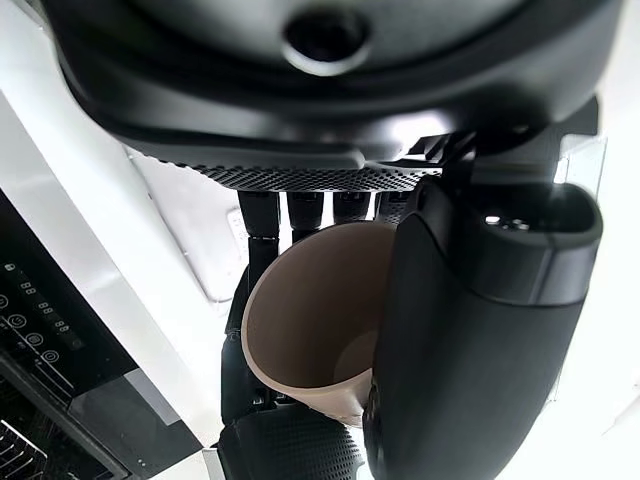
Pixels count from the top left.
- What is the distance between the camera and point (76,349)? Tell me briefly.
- Relative to the camera, point (76,349) sits at a depth of 35.0 centimeters.
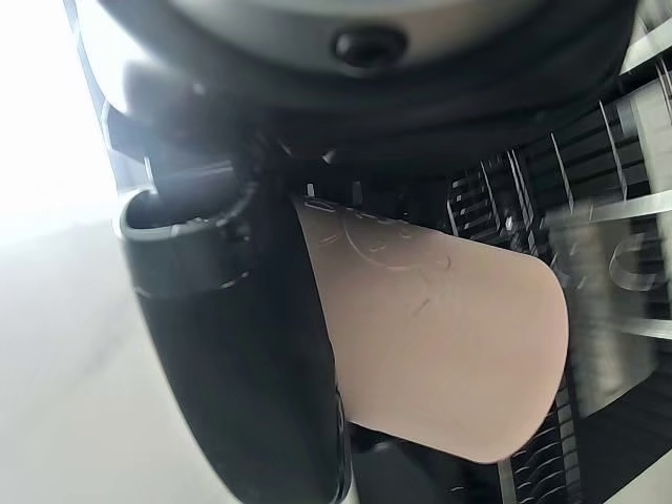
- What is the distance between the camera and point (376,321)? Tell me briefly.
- Relative to the camera, point (376,321) sits at a depth of 9.2 centimeters.
